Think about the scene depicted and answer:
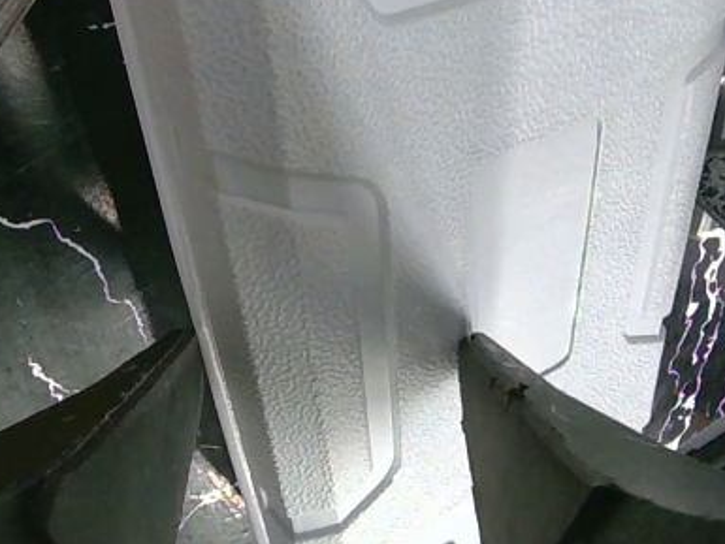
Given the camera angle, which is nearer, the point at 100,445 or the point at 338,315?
the point at 100,445

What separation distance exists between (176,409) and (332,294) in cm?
3.3

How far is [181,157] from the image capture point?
106mm

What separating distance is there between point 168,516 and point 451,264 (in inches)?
2.55

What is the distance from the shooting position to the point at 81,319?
6.05 inches

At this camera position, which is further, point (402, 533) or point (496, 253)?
point (402, 533)

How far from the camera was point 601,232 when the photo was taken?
15.6 cm

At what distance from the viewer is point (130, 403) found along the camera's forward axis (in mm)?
101

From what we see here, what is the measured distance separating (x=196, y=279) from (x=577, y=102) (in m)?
0.074

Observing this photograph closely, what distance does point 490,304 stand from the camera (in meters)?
0.147

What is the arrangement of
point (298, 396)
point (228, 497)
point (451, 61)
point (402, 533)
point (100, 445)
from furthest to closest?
point (228, 497) > point (402, 533) > point (298, 396) > point (451, 61) > point (100, 445)

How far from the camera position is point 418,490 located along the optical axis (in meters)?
0.163

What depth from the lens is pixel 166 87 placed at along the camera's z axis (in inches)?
3.90

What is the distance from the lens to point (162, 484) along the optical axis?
116 millimetres

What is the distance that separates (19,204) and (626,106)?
11.6cm

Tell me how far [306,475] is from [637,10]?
0.104 m

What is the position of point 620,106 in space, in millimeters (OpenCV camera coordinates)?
(48, -31, 139)

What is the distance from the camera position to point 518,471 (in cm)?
10.3

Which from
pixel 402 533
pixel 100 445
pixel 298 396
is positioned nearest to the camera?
pixel 100 445

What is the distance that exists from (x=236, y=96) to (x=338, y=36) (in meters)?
0.016

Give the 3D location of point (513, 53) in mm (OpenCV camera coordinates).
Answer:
(24, -35, 117)

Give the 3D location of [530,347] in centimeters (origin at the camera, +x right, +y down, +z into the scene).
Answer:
(3.6, 1.6, 16.2)

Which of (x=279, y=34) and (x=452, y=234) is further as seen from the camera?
(x=452, y=234)
